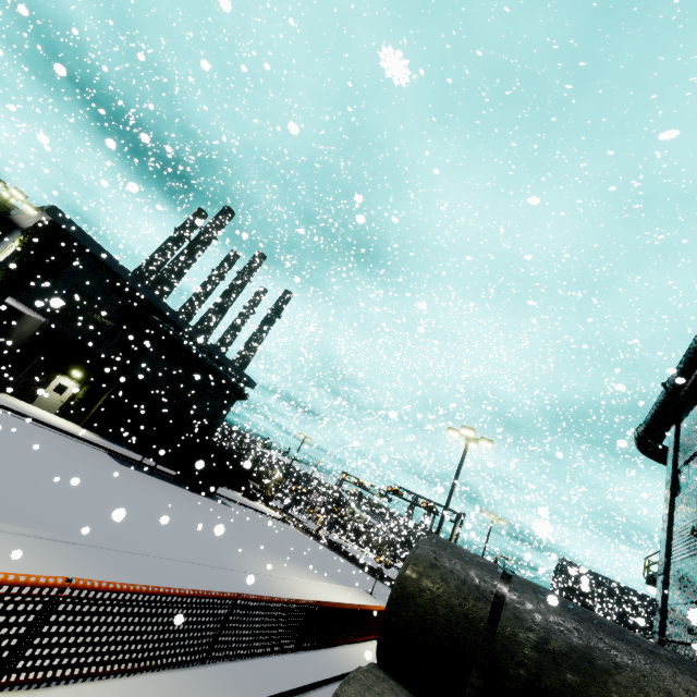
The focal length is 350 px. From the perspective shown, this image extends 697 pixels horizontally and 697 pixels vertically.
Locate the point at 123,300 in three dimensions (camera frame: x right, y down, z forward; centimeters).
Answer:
(-1697, -366, 2630)

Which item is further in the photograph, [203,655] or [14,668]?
[203,655]

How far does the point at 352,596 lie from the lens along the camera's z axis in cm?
1869

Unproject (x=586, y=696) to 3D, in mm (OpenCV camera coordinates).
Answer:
(2477, 3621, 3627)

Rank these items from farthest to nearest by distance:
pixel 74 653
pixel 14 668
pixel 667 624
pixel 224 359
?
pixel 224 359 → pixel 667 624 → pixel 74 653 → pixel 14 668

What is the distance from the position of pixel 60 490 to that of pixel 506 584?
13478 mm

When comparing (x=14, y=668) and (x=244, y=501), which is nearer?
(x=14, y=668)

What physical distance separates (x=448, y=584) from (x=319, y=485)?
78803 mm

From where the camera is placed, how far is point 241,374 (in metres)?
35.3

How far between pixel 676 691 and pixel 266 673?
6599mm

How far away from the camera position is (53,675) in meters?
4.09

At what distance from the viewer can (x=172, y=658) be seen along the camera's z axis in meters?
5.49

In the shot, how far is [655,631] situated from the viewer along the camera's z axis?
584 inches

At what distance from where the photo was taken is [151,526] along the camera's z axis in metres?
12.9

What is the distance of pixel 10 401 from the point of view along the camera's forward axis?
20.2m

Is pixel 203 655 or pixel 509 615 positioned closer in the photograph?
pixel 509 615

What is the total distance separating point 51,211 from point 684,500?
36624 millimetres

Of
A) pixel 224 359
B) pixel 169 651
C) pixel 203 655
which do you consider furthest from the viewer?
pixel 224 359

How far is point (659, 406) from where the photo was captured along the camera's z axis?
51.1ft

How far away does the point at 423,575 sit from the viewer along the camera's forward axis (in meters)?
4.82

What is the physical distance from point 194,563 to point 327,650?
4.56 metres

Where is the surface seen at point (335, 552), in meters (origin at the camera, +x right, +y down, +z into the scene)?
(-1.37, 22.28, 38.03)

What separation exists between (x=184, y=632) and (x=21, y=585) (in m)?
2.96
